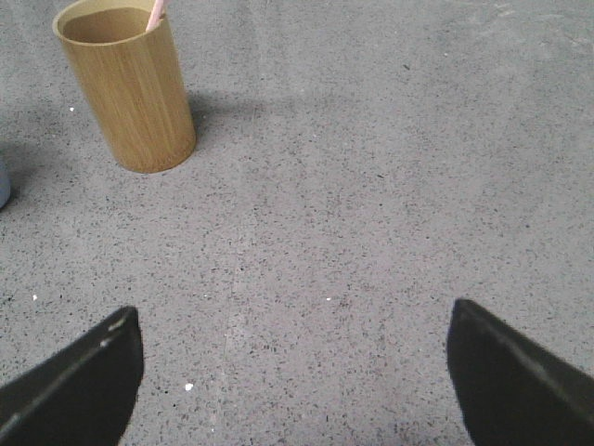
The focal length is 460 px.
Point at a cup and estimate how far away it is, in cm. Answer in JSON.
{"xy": [124, 65], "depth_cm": 33.0}
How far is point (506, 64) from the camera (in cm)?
51.9
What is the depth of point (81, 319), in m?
0.330
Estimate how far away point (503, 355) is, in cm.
8.9
